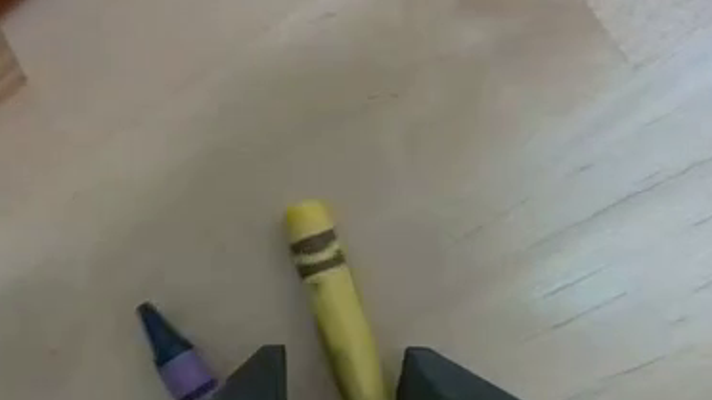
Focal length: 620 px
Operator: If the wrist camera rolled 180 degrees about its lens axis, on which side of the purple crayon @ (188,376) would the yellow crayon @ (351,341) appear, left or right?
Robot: left
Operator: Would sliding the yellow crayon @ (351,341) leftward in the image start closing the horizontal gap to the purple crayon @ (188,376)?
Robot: yes
